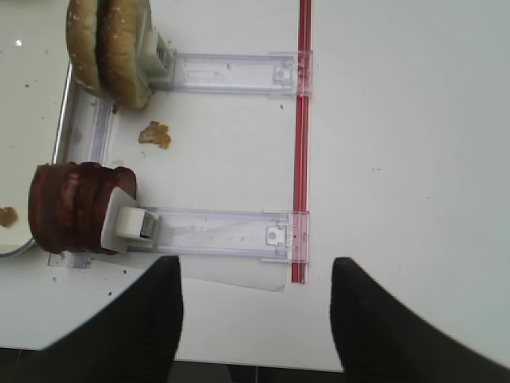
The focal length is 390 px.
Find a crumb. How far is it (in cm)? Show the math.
Pixel: (154, 133)
Edge pixels: (142, 130), (170, 137)
Size in pixels = √((170 - 142)² + (137 - 130)²) = 29 px
Actual size ≈ 2.4 cm
Distance from the camera = focal length × actual size / size in pixels = 390 × 2.4 / 29 = 32.3 cm
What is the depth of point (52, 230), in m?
0.242
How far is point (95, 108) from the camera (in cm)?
32.5
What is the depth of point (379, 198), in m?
0.298
